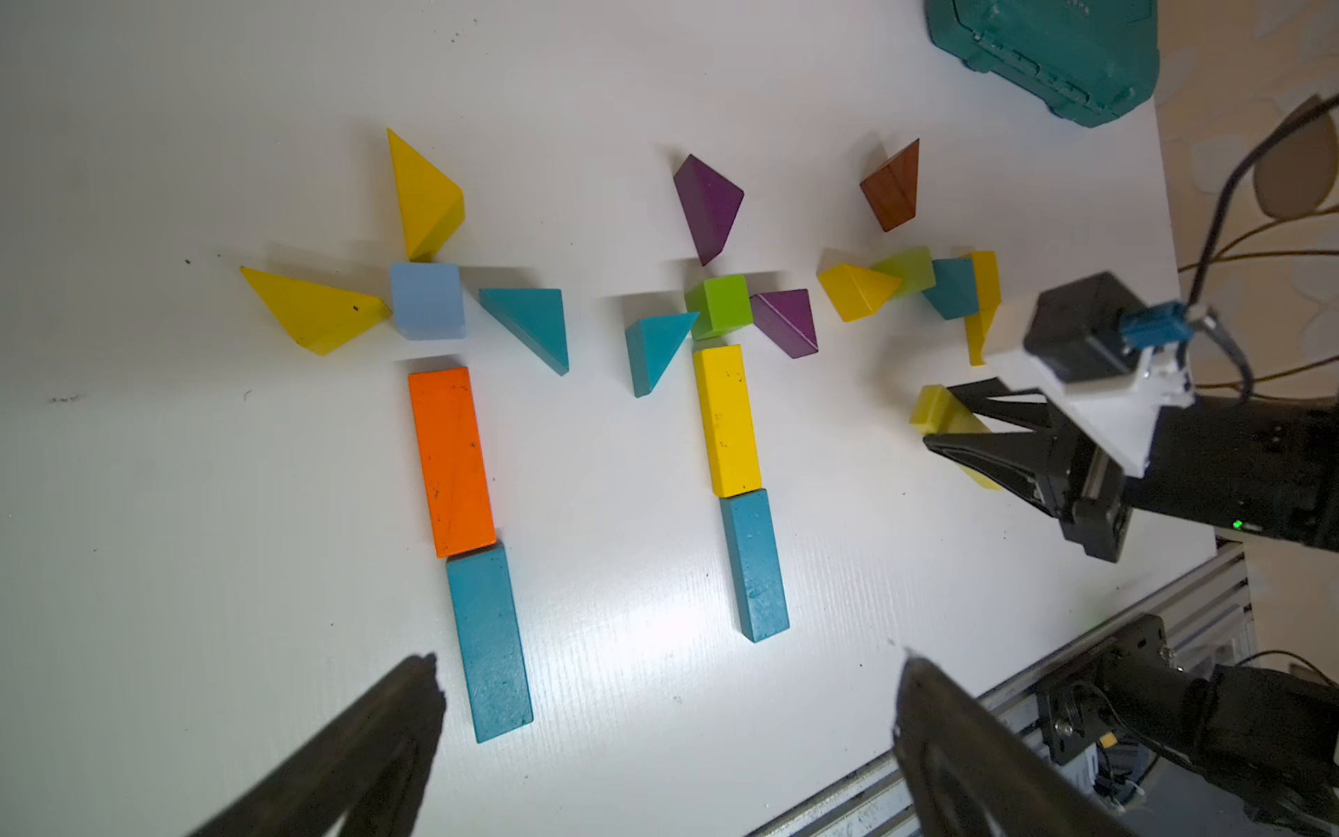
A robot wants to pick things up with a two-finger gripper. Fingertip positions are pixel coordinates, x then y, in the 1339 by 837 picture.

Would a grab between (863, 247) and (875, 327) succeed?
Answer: Yes

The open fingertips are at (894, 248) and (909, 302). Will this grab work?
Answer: Yes

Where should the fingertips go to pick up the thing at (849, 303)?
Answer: [[862, 243], [878, 328]]

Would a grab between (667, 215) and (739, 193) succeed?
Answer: Yes

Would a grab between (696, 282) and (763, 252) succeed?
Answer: No

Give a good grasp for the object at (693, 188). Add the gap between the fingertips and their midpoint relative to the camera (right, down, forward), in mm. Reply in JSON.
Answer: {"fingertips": [[672, 149], [732, 266]], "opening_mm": 79, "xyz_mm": [22, -127, 306]}

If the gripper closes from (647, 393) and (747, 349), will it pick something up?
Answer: No

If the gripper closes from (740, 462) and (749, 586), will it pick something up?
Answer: No

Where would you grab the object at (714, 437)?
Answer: [[700, 503], [770, 481]]

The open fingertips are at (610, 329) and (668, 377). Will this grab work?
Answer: Yes

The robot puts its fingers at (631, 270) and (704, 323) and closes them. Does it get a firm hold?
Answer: No

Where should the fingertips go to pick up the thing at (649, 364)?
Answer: [[612, 319], [676, 370]]

